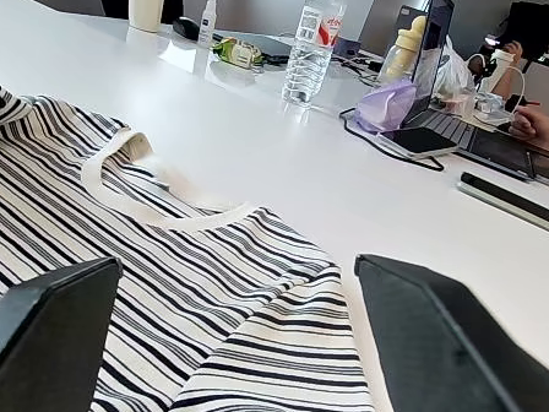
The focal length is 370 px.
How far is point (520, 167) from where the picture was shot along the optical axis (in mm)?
794

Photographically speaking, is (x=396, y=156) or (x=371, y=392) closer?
(x=371, y=392)

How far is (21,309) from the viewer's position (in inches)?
2.43

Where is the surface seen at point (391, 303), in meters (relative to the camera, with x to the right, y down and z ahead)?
(0.026, 0.022, 0.084)

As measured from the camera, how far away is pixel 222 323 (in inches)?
8.30

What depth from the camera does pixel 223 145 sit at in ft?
1.569

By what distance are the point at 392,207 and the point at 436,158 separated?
290 mm

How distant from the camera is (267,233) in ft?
0.986

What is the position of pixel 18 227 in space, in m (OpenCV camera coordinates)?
(-0.164, 0.013, 0.227)

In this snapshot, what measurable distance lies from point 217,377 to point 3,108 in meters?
0.275

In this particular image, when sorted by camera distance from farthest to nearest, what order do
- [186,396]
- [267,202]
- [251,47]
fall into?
[251,47] → [267,202] → [186,396]

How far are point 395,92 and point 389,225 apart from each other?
368 mm

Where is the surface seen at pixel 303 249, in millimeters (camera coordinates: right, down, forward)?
(23, 35, 296)

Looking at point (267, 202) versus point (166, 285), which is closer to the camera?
point (166, 285)

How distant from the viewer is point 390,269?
86 millimetres

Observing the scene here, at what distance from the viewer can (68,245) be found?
0.229m

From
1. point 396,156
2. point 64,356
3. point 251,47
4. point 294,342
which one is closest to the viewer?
point 64,356

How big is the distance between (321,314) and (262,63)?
840mm

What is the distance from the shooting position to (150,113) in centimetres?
50.0

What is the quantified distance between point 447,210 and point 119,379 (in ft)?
1.512

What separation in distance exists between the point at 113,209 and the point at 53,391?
8.82 inches

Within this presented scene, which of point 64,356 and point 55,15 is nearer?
point 64,356

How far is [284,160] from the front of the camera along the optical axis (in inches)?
19.50
